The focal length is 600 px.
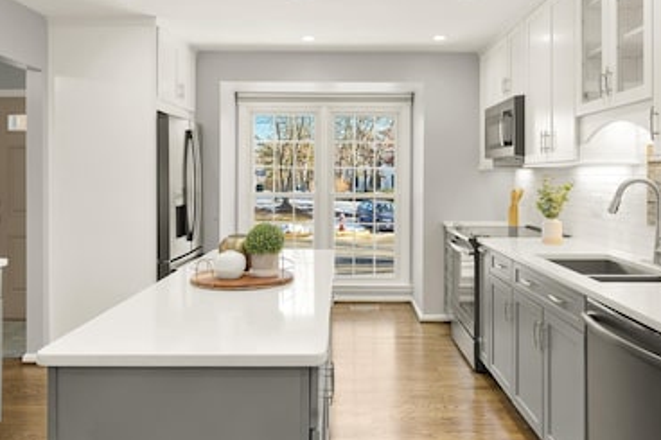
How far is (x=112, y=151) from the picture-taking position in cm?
436

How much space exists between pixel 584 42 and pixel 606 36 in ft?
1.11

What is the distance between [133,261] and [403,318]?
2503 millimetres

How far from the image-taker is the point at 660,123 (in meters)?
2.34

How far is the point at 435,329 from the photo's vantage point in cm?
528

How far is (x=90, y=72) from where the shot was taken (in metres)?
4.34

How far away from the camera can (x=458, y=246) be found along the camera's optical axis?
15.1 ft

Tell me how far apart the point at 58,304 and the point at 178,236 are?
0.96 metres

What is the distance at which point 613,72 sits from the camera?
272 cm

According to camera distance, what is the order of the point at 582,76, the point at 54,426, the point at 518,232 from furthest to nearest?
the point at 518,232 → the point at 582,76 → the point at 54,426

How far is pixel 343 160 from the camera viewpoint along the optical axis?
617cm

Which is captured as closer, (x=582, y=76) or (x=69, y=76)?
(x=582, y=76)

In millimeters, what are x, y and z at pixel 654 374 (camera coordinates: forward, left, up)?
(1808, -968, -457)

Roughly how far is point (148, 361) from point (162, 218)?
3.02 m

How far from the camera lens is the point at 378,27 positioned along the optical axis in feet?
14.7

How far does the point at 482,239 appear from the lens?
405 centimetres

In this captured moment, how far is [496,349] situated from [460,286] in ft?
2.88

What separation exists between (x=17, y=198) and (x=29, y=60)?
6.02 feet

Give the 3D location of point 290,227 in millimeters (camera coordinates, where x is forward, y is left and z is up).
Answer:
(6204, 412, -62)

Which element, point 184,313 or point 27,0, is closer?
point 184,313

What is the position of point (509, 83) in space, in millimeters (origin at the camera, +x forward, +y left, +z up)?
(4487, -1371, 1050)

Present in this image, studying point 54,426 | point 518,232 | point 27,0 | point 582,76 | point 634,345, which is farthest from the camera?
point 518,232

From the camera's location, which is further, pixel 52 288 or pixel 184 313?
pixel 52 288
